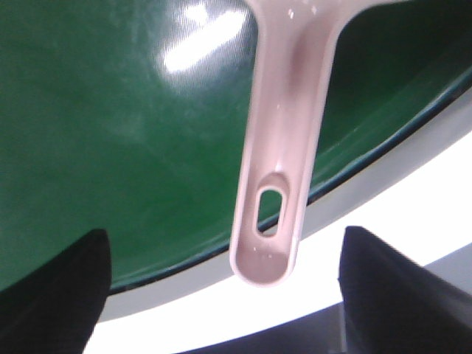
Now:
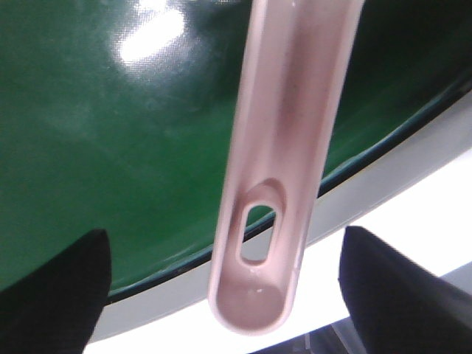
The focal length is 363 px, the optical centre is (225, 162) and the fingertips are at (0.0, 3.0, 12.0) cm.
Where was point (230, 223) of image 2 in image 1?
[245, 201]
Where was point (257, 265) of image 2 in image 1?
[269, 238]
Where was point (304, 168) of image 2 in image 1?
[301, 158]
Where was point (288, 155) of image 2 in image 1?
[288, 152]
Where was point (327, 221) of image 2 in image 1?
[331, 212]
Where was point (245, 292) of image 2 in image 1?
[259, 257]
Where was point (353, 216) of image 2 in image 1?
[355, 205]
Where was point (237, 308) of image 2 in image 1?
[252, 268]
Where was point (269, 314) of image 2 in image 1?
[276, 273]
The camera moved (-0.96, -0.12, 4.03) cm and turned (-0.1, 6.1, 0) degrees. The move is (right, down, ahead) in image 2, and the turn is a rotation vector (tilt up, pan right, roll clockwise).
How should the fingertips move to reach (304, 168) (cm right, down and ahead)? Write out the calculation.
Match in image 1: (301, 158)
Lens distortion: small
Corrected for the turn = (301, 158) rotated by (0.1, -6.1, 0) degrees = (261, 157)
Shift in x = 261 - 304 = -43 px
Pixels from centre = 261 - 225 = 36 px
Depth = (focal length * move right - pixels from centre * move ahead) / shift = (363 * (-0.96) - 36 * 4.03) / (-43) = (-348.48 - 145.08) / (-43) = -493.56 / (-43) = 11.5 cm
Right of the camera = (x - centre x) * depth / focal length = (304 - 225) * 11.5 / 363 = 2.5 cm
Down from the camera = (y - centre y) * depth / focal length = (168 - 162) * 11.5 / 363 = 0.2 cm
Offset = (right, down, depth) - fingertips = (2.5, 0.2, 11.5) - (0.0, 3.0, 12.0) = (2.5, -2.8, -0.5) cm
Between the fingers? no
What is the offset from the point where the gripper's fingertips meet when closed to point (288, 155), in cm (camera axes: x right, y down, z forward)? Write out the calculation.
Match in image 1: (288, 152)
Lens distortion: small
Corrected for the turn = (288, 152) rotated by (0.1, -6.1, 0) degrees = (249, 151)
Shift in x = 249 - 288 = -39 px
Pixels from centre = 249 - 225 = 24 px
Depth = (focal length * move right - pixels from centre * move ahead) / shift = (363 * (-0.96) - 24 * 4.03) / (-39) = (-348.48 - 96.72) / (-39) = -445.2 / (-39) = 11.4 cm
Right of the camera = (x - centre x) * depth / focal length = (288 - 225) * 11.4 / 363 = 2.0 cm
Down from the camera = (y - centre y) * depth / focal length = (155 - 162) * 11.4 / 363 = -0.2 cm
Offset = (right, down, depth) - fingertips = (2.0, -0.2, 11.4) - (0.0, 3.0, 12.0) = (2.0, -3.2, -0.6) cm
Between the fingers? no
